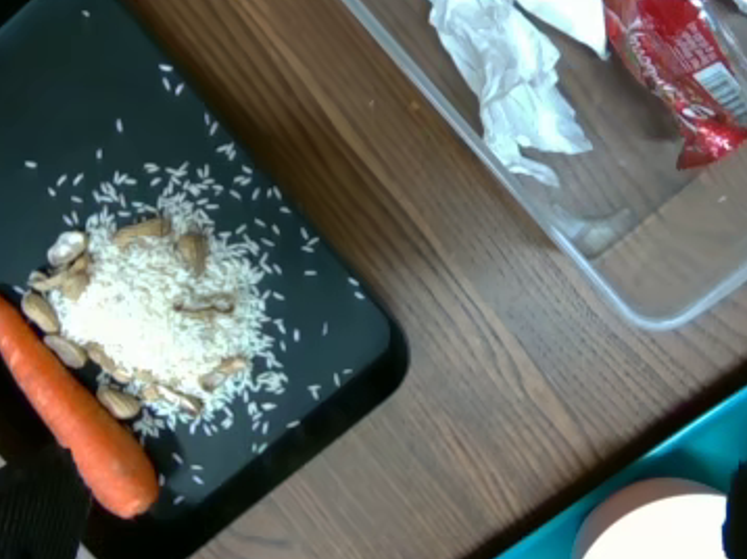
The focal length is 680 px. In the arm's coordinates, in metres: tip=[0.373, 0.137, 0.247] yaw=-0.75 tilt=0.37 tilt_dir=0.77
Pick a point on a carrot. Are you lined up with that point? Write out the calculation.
Carrot: pixel (109, 459)
Where the gripper would land: (396, 267)
Gap right in the picture ≈ -0.138 m
Gap up in the picture ≈ -0.093 m
Picture right, in the arm's axes = (cos(yaw), sin(yaw)) = (cos(-0.75), sin(-0.75)) = (0.732, -0.682)
Picture up, in the arm's axes = (-sin(yaw), cos(yaw)) = (0.682, 0.732)
Move = gap right × picture right + gap up × picture up = -0.138 × (0.732, -0.682) + (-0.093) × (0.682, 0.732) = (-0.164, 0.026) m
New position = tip + move = (0.373, 0.137) + (-0.164, 0.026) = (0.209, 0.163) m
Length of the move = √((-0.164)² + 0.026²) = 0.166 m
Lined up (within 0.02 m)? 0.166 ≥ 0.02, so no
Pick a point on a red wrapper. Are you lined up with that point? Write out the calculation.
Red wrapper: pixel (662, 36)
Where the gripper would land: (396, 267)
Gap right in the picture ≈ 0.120 m
Gap up in the picture ≈ 0.112 m
Picture right, in the arm's axes = (cos(yaw), sin(yaw)) = (cos(-0.75), sin(-0.75)) = (0.732, -0.682)
Picture up, in the arm's axes = (-sin(yaw), cos(yaw)) = (0.682, 0.732)
Move = gap right × picture right + gap up × picture up = 0.120 × (0.732, -0.682) + 0.112 × (0.682, 0.732) = (0.164, 0.000) m
New position = tip + move = (0.373, 0.137) + (0.164, 0.000) = (0.537, 0.137) m
Length of the move = √(0.164² + 0.000²) = 0.164 m
Lined up (within 0.02 m)? 0.164 ≥ 0.02, so no
